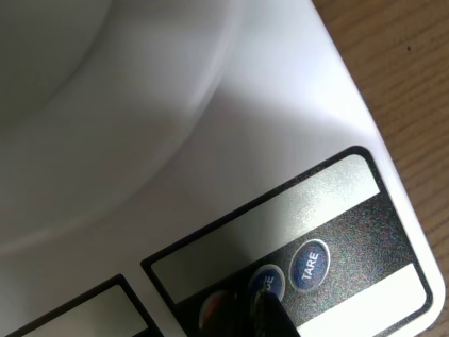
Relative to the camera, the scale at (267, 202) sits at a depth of four inches.
